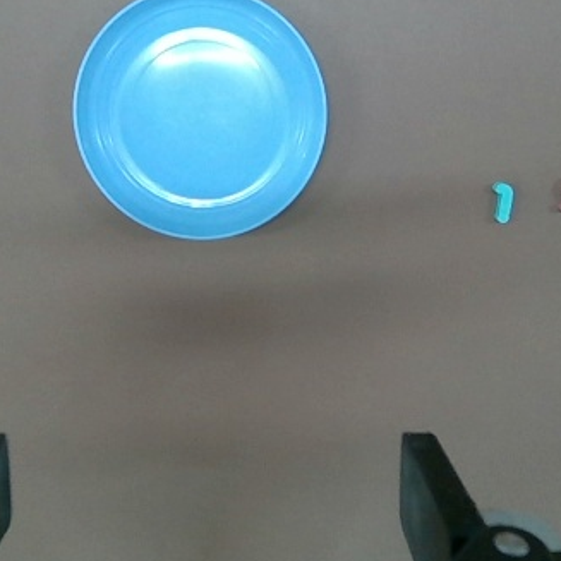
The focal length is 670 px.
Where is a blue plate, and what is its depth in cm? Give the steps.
Pixel: (199, 103)
Opposite edges: (110, 21), (289, 201)
Apparent size = √((289 - 110)² + (201 - 21)²) = 254 px
Physical size ≈ 19.6 cm
Distance from the camera = focal length · physical size / apparent size = 670 · 19.6 / 254 = 51.7 cm
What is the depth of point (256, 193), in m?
0.54
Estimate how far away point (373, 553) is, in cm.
61.3
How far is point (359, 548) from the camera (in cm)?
61.2
